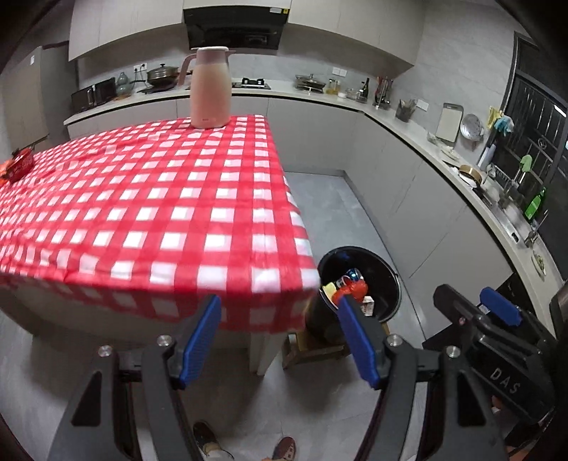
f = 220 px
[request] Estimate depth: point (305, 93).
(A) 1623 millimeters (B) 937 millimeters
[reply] (A) 1623 millimeters
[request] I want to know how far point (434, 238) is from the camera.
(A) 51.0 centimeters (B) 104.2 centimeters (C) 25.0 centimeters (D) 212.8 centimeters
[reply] (B) 104.2 centimeters
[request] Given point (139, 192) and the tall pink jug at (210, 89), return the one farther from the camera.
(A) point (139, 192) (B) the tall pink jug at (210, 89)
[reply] (B) the tall pink jug at (210, 89)
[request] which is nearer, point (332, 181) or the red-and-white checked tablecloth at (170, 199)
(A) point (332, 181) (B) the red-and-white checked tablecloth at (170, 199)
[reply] (B) the red-and-white checked tablecloth at (170, 199)
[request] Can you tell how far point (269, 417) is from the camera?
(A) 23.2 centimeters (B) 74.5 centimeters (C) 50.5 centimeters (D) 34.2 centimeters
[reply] (B) 74.5 centimeters
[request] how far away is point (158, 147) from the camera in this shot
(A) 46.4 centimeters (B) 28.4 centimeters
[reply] (A) 46.4 centimeters
